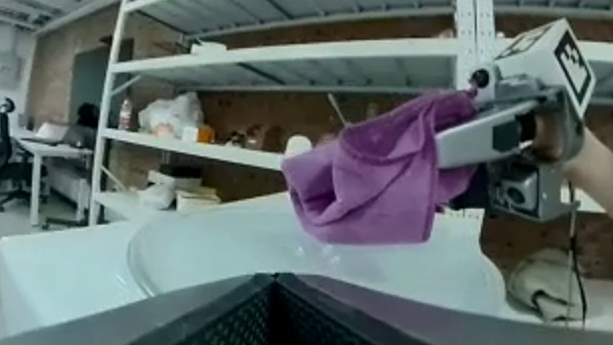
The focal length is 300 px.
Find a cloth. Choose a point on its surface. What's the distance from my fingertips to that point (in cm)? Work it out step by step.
Where the fingertips would meet: at (291, 269), depth ≈ 11.0 cm
Cloth: at (375, 187), depth ≈ 16.1 cm
Forward = object depth - fingertip depth = 16.1 - 11.0 = 5.1 cm
Right of the fingertips ≈ 5.0 cm
Down from the fingertips ≈ -2.2 cm
Distance = √(forward² + right² + down²) = √(5.1² + 5.0² + (-2.2)²) = 7.5 cm
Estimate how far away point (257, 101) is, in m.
2.01
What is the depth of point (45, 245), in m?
0.19
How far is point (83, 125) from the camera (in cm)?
281.1
